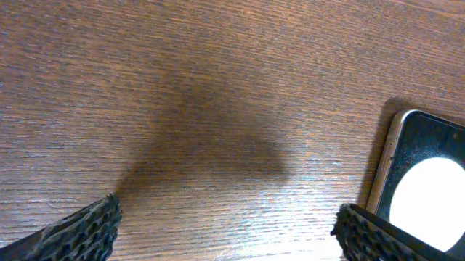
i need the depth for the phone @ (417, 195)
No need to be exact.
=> 130 mm
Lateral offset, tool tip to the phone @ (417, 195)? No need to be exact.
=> right by 104 mm
